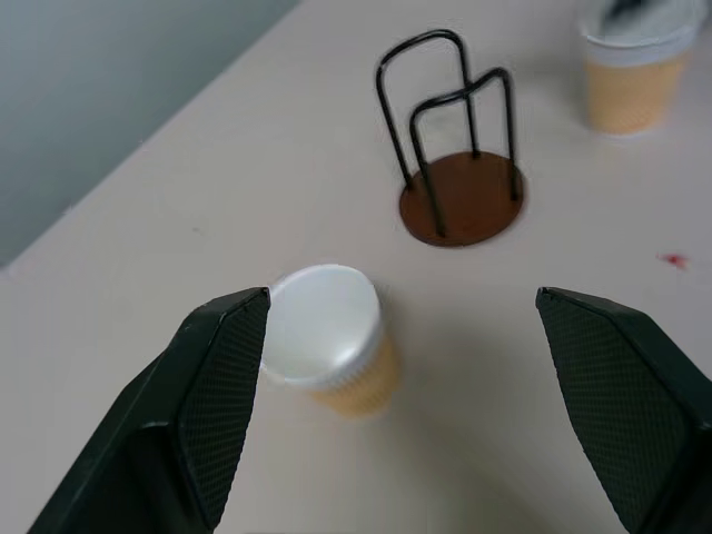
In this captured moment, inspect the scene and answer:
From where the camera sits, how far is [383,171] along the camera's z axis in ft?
1.347

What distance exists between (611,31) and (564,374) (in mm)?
324

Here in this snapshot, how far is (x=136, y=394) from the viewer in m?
0.063

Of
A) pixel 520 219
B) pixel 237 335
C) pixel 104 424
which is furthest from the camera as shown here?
pixel 520 219

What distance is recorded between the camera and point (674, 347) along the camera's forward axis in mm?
70

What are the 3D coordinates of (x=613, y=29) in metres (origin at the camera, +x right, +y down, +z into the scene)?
(0.186, -0.173, 0.313)

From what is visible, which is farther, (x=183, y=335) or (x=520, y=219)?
(x=520, y=219)

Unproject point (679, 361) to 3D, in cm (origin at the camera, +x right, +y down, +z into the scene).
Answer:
(5.0, 1.4, 6.7)

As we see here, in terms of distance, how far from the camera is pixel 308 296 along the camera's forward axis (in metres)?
0.248

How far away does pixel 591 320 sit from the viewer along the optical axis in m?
0.082

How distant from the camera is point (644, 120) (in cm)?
33.5

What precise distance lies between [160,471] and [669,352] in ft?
0.257

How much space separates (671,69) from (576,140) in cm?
7.6

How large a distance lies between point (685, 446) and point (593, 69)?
329 millimetres

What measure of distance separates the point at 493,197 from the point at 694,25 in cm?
16.2

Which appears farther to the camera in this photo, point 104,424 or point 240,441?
point 240,441

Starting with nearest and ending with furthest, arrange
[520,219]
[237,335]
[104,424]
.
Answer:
[104,424] → [237,335] → [520,219]

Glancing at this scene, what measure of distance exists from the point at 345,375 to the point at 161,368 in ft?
0.527

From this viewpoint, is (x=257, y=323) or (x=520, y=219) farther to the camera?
(x=520, y=219)

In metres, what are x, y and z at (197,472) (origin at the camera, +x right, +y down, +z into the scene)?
(-0.023, 0.030, 0.064)

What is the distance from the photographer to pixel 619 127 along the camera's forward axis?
342 mm

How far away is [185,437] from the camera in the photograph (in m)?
0.061

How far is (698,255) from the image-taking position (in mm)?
268
